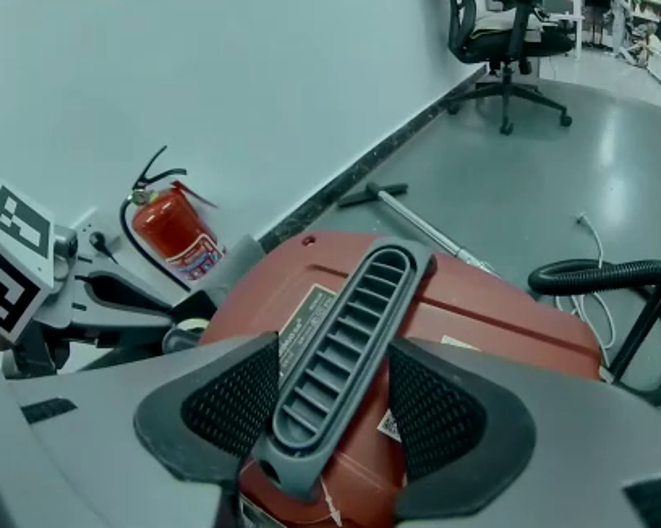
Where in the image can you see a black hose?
(619,279)

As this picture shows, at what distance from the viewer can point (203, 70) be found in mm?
411

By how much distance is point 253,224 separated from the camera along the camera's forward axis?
2.366 feet

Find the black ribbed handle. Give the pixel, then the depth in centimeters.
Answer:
(345,342), 12.0 centimeters

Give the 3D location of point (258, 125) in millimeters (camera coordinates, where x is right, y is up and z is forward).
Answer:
(-198, 368, 575)

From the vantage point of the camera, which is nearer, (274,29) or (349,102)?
(274,29)

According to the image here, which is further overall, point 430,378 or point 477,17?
point 477,17

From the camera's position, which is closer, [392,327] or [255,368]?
[255,368]

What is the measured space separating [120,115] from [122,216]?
0.702 feet

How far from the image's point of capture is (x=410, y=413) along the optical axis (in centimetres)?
8.3

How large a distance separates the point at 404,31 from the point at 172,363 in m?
1.25

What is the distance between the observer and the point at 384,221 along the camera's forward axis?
0.77 m

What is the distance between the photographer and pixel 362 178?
3.098 ft

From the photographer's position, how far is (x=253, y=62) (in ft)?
1.55

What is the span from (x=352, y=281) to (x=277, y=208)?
27.01 inches

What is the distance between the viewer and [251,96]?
520 millimetres

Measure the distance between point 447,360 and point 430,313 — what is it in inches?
2.64

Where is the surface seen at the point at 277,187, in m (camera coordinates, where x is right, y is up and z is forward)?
(-0.163, 0.233, 0.715)

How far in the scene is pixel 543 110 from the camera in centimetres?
92.6
